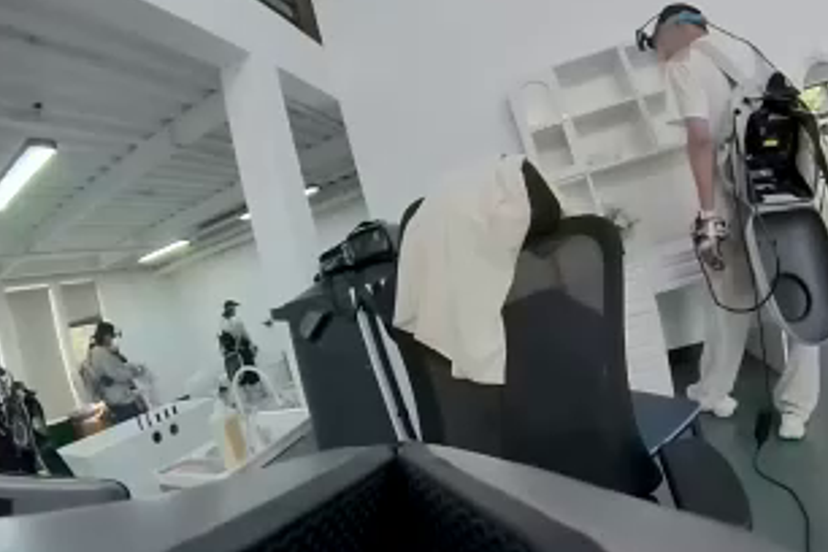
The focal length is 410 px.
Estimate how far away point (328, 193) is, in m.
4.927
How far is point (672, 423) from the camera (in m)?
0.928
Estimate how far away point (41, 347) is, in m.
4.714
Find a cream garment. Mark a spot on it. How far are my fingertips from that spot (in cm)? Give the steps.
Where the fingertips would meet: pixel (376, 436), depth ≈ 10.7 cm
Cream garment: pixel (466, 234), depth ≈ 80.7 cm
Ahead = object depth - fingertip depth = 80.7 - 10.7 = 70.0 cm
Right of the fingertips ≈ 13.7 cm
Down from the fingertips ≈ -7.4 cm
Distance = √(ahead² + right² + down²) = √(70.0² + 13.7² + (-7.4)²) = 71.7 cm
